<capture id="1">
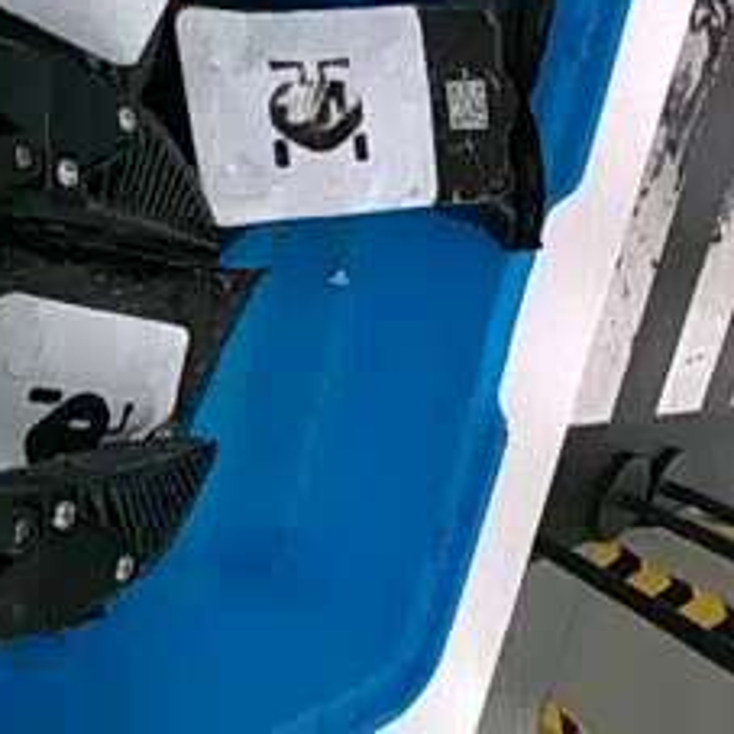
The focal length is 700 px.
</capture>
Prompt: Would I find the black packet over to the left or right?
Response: right

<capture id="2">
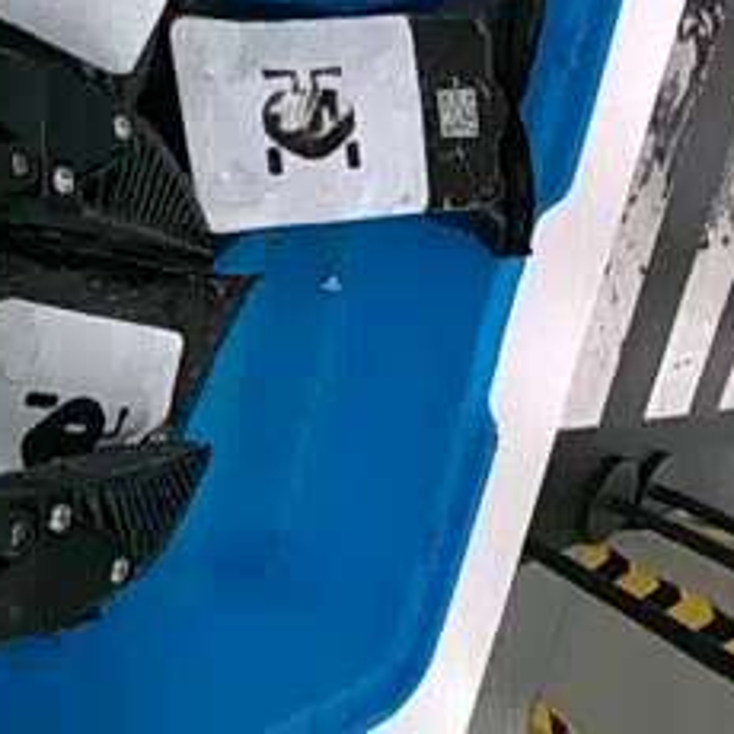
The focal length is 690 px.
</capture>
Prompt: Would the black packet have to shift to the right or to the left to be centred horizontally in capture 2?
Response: left

